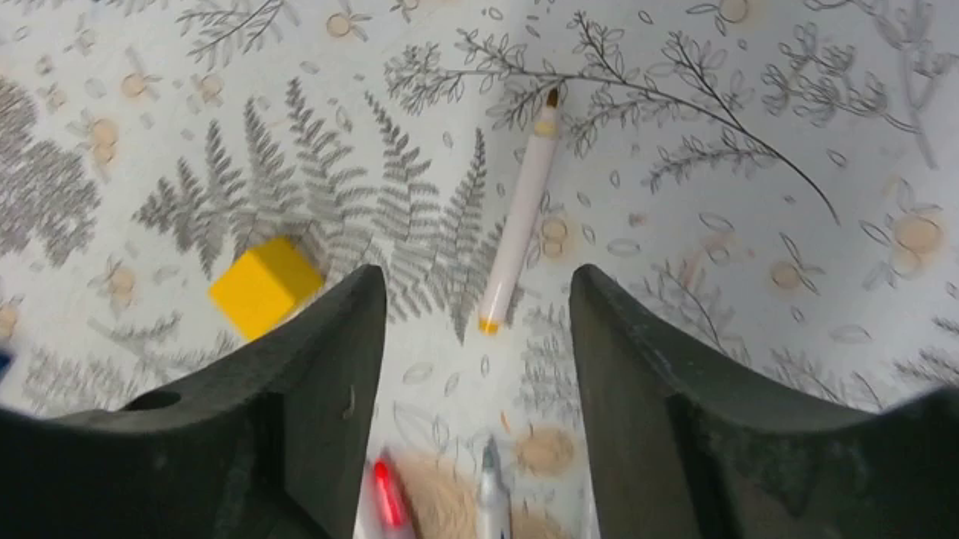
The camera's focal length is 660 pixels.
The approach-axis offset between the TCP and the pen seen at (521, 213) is 6.0cm.
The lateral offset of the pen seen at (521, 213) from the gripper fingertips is 1.5cm right.
